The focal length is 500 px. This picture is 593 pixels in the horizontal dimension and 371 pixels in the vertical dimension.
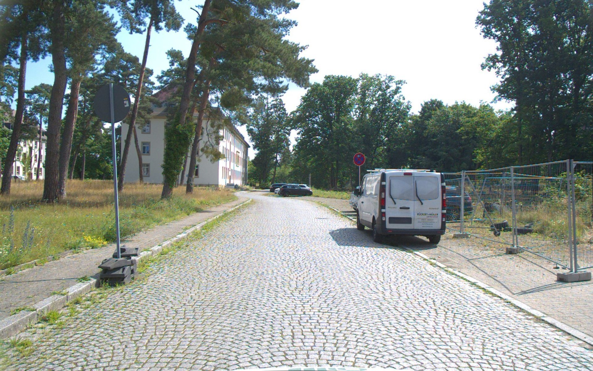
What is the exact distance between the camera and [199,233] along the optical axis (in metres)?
15.0

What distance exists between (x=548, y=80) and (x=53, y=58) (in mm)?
63051

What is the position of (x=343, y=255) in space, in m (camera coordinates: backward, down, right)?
(-10.39, 1.46, 0.89)

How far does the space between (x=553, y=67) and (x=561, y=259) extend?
5691 centimetres

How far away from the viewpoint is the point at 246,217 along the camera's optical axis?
69.7ft

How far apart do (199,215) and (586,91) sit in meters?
53.0

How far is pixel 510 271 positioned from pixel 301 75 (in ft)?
69.5

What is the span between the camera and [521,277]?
862cm

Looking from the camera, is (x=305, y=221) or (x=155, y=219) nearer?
(x=155, y=219)

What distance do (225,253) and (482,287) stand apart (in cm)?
516

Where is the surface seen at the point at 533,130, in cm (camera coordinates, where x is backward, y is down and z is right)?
(-6618, -665, 3084)

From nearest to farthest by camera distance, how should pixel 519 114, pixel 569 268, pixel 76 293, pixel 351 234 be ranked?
1. pixel 76 293
2. pixel 569 268
3. pixel 351 234
4. pixel 519 114

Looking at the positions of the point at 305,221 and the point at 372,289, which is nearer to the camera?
the point at 372,289

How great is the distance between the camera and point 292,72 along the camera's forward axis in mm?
27802

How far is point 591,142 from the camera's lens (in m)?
69.0

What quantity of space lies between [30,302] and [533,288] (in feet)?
22.8

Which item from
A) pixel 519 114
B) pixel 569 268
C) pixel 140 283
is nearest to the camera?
pixel 140 283

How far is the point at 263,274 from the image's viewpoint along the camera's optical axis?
8114 millimetres

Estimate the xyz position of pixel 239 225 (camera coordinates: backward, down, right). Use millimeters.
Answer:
(-17442, 1426, -2166)

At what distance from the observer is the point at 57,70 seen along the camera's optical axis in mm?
19767

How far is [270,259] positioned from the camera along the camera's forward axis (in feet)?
31.3

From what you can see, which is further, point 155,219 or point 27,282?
point 155,219

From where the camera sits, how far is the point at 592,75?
2591 inches
